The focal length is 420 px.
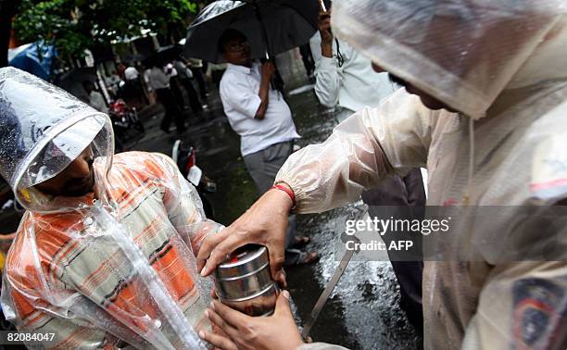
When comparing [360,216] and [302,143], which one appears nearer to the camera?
[360,216]

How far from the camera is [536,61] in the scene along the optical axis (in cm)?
86

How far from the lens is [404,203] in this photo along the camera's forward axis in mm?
2629

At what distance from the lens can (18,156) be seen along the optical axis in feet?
4.59

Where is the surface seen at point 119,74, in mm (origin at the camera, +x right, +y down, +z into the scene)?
(-6765, -4135, 17438)

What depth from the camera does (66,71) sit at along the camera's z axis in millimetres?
11828

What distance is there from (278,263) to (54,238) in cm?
83

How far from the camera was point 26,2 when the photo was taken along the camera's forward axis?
25.6 ft

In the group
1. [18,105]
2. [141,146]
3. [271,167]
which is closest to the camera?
[18,105]

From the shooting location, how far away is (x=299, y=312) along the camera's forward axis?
3367 mm

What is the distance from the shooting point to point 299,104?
30.7ft

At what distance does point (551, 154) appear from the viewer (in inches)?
31.1

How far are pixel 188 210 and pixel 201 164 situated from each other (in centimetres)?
590

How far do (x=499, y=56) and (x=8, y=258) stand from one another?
1.69 meters

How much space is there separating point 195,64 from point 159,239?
1394 cm

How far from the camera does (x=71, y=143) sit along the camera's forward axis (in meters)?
1.48

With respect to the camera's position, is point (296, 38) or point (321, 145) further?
point (296, 38)

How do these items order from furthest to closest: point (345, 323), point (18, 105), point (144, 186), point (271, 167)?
point (271, 167), point (345, 323), point (144, 186), point (18, 105)

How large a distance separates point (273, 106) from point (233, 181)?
288 cm

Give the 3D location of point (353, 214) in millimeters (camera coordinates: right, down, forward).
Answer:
(696, 392, 4219)

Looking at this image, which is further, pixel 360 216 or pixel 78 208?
pixel 360 216

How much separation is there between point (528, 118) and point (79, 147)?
1367 millimetres

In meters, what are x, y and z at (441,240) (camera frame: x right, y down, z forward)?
(0.42, 0.17, 1.13)
